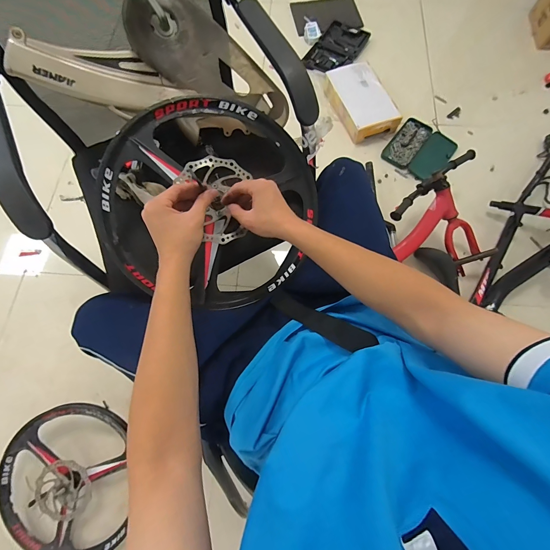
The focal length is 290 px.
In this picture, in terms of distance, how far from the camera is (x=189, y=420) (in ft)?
1.038

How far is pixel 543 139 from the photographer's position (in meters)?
1.220

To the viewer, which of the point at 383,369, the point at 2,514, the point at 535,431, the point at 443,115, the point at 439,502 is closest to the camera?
the point at 535,431

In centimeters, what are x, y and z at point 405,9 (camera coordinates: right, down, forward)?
(69.7, -141.2, 155.1)

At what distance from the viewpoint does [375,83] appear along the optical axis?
1.241 meters

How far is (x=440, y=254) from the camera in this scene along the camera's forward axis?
1.003m

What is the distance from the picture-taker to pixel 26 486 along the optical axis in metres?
0.845

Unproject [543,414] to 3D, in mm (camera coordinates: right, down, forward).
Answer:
(173, 90, 188)

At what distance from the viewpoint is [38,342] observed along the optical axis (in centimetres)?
98.3

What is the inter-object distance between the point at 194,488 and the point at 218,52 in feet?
2.329

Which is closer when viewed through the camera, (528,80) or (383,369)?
(383,369)

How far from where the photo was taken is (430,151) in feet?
4.068

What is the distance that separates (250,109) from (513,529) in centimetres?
65.3

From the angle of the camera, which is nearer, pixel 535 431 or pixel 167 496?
pixel 535 431

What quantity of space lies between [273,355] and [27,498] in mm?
972

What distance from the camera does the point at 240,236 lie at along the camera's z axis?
538mm

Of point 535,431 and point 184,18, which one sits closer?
point 535,431

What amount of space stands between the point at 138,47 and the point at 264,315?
55.3 cm

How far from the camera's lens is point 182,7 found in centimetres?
54.1

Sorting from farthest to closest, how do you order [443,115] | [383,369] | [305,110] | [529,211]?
1. [443,115]
2. [529,211]
3. [305,110]
4. [383,369]

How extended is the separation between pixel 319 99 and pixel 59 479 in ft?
5.433

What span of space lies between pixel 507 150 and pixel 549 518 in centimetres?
152.3

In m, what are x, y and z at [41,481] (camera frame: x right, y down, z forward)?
(-0.636, 0.563, 0.792)
